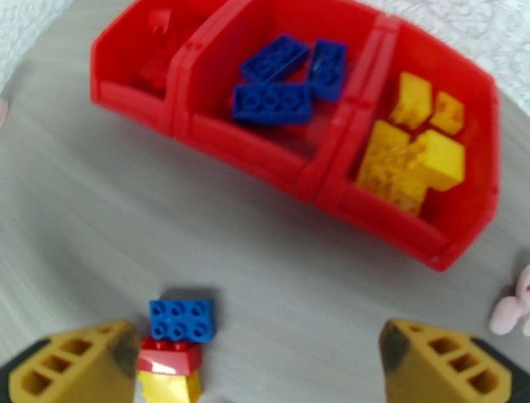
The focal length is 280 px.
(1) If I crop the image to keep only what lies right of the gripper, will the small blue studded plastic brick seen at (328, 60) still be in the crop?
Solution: yes
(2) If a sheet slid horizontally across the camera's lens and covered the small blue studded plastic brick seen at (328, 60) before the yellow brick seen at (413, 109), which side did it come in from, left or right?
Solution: left
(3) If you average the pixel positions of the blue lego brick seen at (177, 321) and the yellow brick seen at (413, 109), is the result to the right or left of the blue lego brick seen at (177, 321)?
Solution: right
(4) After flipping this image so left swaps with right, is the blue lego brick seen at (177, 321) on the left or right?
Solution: right
